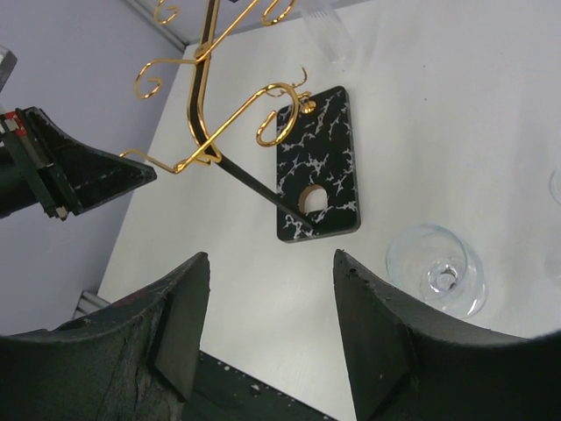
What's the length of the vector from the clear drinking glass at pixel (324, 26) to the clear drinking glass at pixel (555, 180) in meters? 0.493m.
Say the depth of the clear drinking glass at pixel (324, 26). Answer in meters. 0.679m.
